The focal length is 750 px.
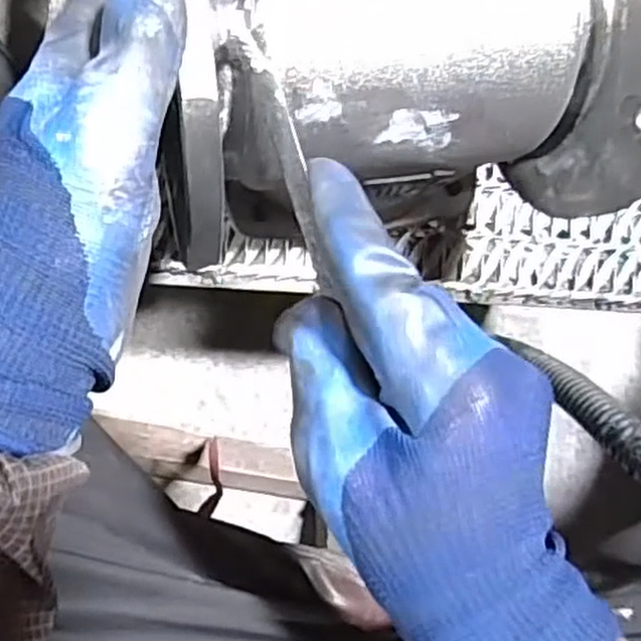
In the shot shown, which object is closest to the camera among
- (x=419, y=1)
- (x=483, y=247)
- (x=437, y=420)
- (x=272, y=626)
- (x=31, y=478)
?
(x=31, y=478)

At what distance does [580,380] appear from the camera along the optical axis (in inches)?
15.71

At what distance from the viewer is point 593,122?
33.4 centimetres

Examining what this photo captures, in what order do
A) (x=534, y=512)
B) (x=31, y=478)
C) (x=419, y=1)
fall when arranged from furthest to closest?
1. (x=419, y=1)
2. (x=534, y=512)
3. (x=31, y=478)

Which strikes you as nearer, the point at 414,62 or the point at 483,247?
the point at 414,62

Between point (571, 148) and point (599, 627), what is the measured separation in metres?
0.203

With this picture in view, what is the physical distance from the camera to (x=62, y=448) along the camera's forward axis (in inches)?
8.79

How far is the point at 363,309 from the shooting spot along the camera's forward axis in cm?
23.6

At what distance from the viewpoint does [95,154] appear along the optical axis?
7.83 inches

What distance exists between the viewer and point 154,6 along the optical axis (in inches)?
8.47

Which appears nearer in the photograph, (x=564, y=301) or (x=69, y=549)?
(x=69, y=549)

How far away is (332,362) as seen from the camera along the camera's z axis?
25.3 centimetres

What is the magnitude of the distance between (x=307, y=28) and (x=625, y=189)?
0.152 metres

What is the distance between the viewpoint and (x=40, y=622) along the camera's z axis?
0.736 ft

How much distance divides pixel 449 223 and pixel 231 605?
0.259 meters

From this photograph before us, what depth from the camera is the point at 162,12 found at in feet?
0.708

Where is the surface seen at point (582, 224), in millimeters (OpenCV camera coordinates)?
(160, -60, 484)

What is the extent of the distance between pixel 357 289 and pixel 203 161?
6.7cm

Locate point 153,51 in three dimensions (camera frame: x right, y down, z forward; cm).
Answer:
(-4.9, -7.9, 21.0)

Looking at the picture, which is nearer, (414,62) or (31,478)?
(31,478)

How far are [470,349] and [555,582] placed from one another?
77 millimetres

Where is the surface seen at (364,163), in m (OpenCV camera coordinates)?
(0.018, -0.066, 0.313)

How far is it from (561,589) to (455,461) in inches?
2.36
